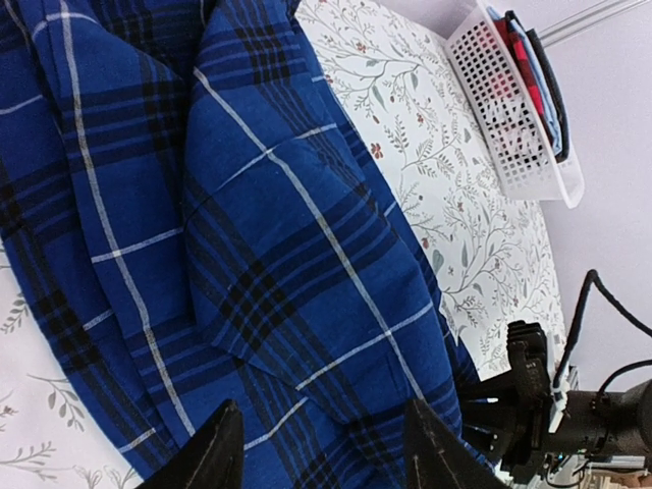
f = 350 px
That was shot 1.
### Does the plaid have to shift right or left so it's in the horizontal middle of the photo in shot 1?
Right.

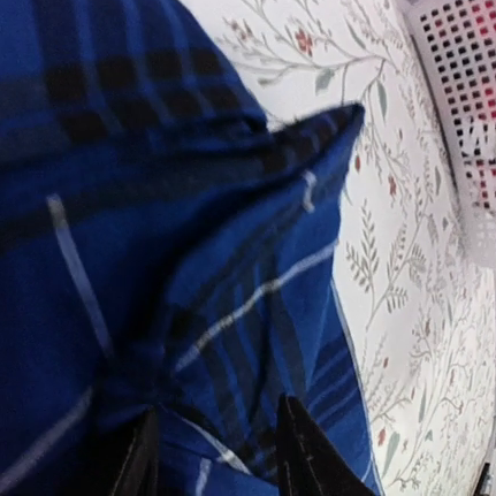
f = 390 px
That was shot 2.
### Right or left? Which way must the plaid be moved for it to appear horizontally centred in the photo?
Right.

